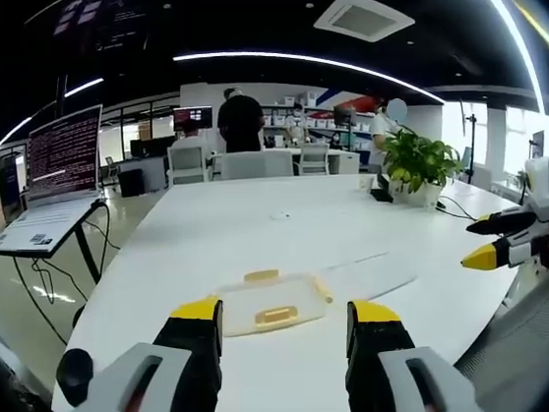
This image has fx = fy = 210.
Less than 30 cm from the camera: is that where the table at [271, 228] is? no
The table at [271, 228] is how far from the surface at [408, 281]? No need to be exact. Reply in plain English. The direct distance between the surface at [408, 281] and the table at [271, 228] works out to 38 cm.
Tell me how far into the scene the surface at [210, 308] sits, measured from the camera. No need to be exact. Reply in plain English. The range from the camera to the surface at [210, 308] is 9 cm.
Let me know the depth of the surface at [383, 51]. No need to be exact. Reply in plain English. Measured from the camera, the surface at [383, 51] is 303 cm away.
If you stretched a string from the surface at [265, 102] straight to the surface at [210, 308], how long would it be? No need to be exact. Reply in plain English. The surface at [210, 308] lies at a distance from the surface at [265, 102] of about 615 cm.
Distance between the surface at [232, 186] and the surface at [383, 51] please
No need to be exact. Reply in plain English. The 3D distance between the surface at [232, 186] and the surface at [383, 51] comes to 447 cm.
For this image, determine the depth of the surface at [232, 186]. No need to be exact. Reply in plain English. Looking through the camera, the surface at [232, 186] is about 105 cm away.
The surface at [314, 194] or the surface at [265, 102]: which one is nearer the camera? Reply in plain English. Of the surface at [314, 194] and the surface at [265, 102], the shallower in depth is the surface at [314, 194].
